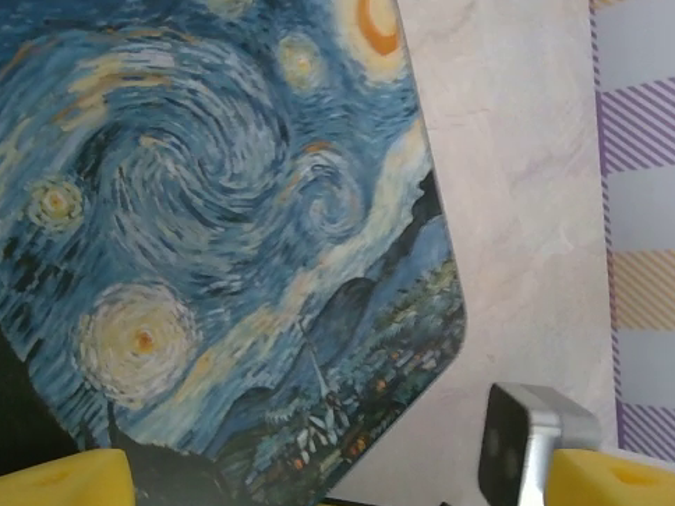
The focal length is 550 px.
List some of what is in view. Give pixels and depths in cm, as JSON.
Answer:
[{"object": "box lid", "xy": [175, 215], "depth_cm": 10.9}]

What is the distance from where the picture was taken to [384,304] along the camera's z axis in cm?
15.6

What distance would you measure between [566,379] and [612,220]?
233 mm

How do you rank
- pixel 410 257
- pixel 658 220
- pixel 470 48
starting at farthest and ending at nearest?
pixel 658 220 → pixel 470 48 → pixel 410 257

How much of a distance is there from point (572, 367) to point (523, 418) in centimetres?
34.3

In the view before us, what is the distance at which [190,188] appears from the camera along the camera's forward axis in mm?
111

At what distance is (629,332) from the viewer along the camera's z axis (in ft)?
2.007

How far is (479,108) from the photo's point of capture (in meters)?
0.364

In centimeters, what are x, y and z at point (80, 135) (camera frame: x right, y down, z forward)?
(-4.5, -2.0, 9.5)

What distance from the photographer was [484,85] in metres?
0.370

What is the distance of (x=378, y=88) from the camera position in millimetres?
157

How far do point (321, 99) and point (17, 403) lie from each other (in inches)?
3.74

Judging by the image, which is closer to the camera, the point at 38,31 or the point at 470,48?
the point at 38,31

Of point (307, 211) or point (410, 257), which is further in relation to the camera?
point (410, 257)

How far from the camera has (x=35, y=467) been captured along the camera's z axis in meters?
0.080

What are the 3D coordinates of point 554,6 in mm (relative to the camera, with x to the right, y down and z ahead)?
(184, -209, 469)

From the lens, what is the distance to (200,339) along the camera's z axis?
112mm
